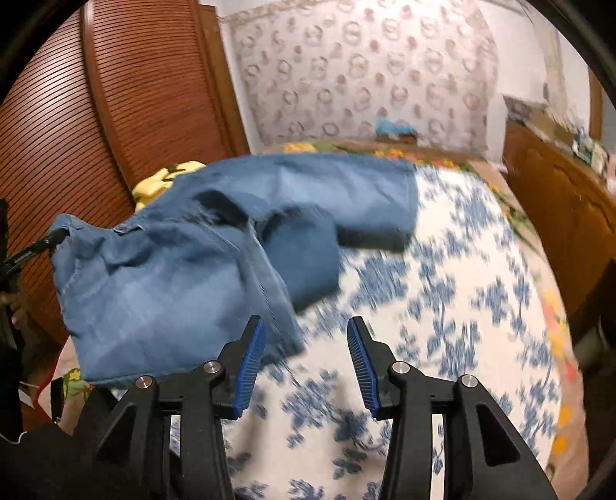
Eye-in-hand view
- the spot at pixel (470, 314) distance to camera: 8.4 in.
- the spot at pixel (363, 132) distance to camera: 70.7 in.
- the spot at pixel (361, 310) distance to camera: 9.3 in.
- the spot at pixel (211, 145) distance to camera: 44.7 in.
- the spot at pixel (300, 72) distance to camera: 61.7 in.
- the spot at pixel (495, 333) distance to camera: 7.4 in.
